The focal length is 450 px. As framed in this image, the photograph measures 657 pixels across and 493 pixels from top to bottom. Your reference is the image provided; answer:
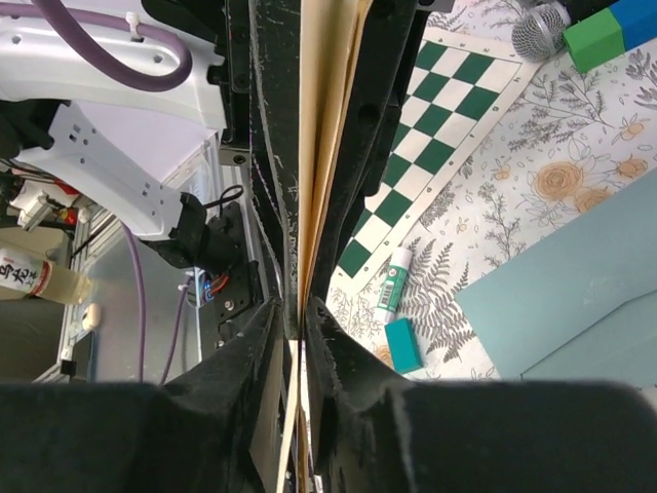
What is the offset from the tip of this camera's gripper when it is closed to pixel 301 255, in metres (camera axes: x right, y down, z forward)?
(0.003, -0.017, 0.001)

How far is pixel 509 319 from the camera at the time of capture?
0.400 meters

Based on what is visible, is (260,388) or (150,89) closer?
(260,388)

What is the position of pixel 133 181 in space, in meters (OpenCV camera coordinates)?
(-0.217, -0.073, 0.481)

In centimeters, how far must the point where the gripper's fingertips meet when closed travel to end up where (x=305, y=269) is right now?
1.3

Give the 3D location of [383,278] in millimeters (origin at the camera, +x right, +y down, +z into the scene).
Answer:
(59, 36, 494)

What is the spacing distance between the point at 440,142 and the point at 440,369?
0.837 feet

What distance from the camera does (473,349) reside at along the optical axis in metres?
0.409

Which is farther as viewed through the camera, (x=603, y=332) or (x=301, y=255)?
(x=603, y=332)

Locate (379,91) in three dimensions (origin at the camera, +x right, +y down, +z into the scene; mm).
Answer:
(17, -52, 152)

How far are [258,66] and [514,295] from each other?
33.7 cm

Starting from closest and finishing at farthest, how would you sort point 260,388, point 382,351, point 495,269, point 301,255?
point 260,388
point 301,255
point 495,269
point 382,351

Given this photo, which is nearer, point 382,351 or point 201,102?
point 201,102

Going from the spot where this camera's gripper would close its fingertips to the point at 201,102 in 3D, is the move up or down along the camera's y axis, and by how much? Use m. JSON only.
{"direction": "up", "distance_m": 0.115}

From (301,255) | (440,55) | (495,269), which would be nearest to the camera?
(301,255)

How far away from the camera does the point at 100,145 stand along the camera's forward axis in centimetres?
43.1

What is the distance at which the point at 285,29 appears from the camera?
0.461 ft

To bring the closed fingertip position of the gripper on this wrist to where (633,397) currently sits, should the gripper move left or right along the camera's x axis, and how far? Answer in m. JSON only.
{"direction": "right", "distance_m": 0.034}

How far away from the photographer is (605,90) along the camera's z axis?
43.0 cm

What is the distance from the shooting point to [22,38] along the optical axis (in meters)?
0.275

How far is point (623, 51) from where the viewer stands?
431 millimetres

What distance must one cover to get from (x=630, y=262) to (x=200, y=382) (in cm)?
38.8

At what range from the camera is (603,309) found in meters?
0.362

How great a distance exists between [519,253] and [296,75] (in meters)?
0.335

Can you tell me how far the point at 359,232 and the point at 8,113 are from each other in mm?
366

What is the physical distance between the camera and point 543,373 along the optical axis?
368 mm

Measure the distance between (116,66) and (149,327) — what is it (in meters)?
0.565
